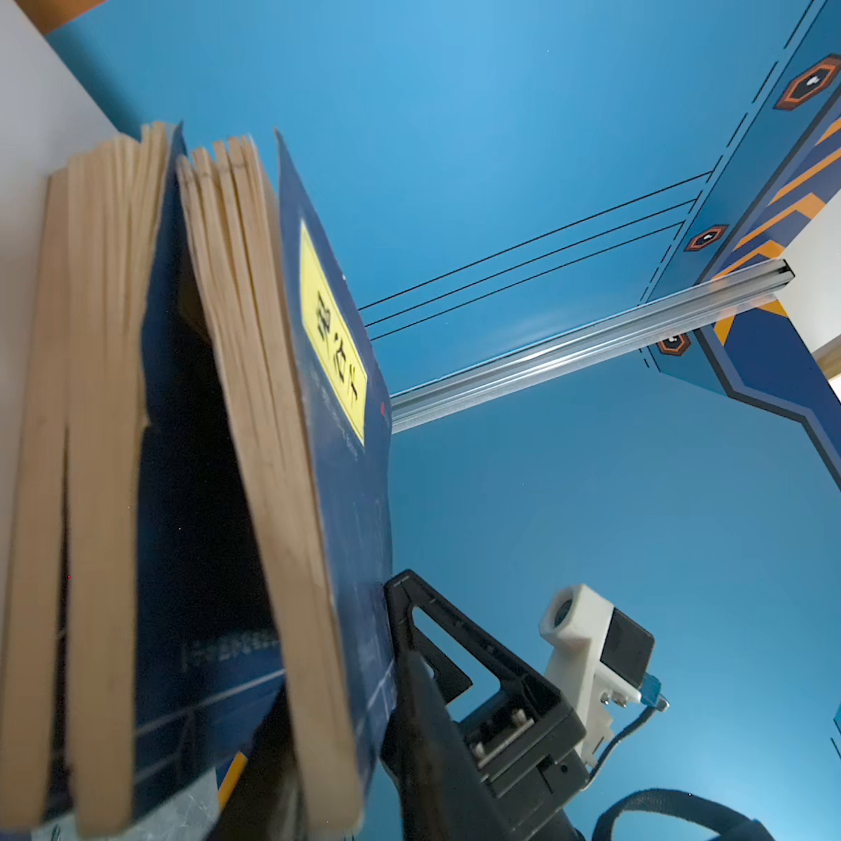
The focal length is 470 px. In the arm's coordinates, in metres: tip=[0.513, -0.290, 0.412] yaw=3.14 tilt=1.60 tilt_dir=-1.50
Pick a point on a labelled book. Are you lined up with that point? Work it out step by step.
Labelled book: pixel (277, 408)
Spot straight below the gripper: (231, 721)
Gap right in the image ≈ -0.054 m, after correcting for the viewing angle (in raw pixels, the point is right of the landing spot)
Gap up in the image ≈ 0.010 m
Image right, in the arm's axes = (cos(yaw), sin(yaw)) = (cos(3.14), sin(3.14)) = (-1.000, 0.002)
Image up, in the arm's axes = (-sin(yaw), cos(yaw)) = (-0.002, -1.000)
Move = gap right × image right + gap up × image up = -0.054 × (-1.000, 0.002) + 0.010 × (-0.002, -1.000) = (0.054, -0.010) m
Goal = tip + move = (0.513, -0.290) + (0.054, -0.010) = (0.567, -0.300) m
Distance to move = √(0.054² + (-0.010)²) = 0.055 m
Lined up (within 0.02 m)? 0.055 ≥ 0.02, so no
